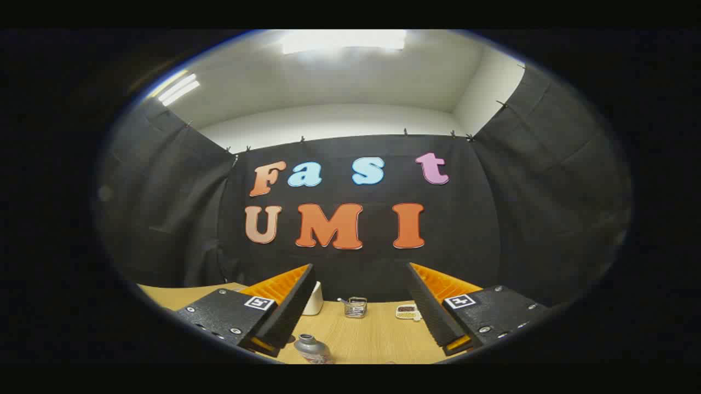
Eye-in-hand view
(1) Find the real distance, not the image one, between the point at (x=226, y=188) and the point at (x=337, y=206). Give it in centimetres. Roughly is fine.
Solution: 82 centimetres.
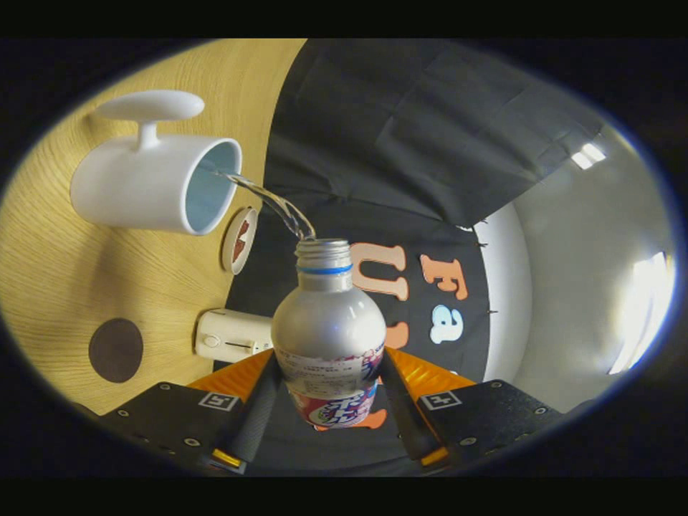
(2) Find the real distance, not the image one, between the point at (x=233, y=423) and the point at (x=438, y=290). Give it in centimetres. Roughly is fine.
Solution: 100 centimetres.
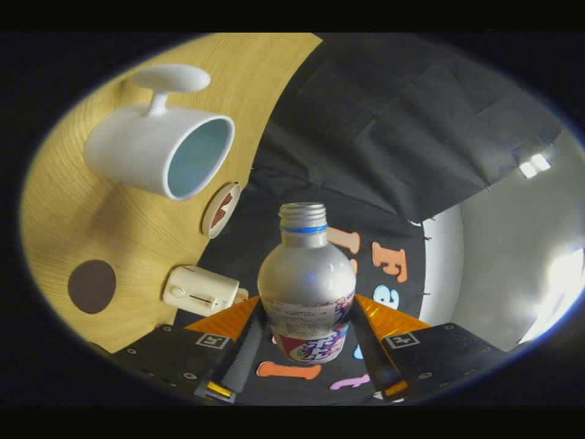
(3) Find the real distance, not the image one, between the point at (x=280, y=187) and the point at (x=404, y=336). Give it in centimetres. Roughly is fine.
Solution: 91 centimetres.
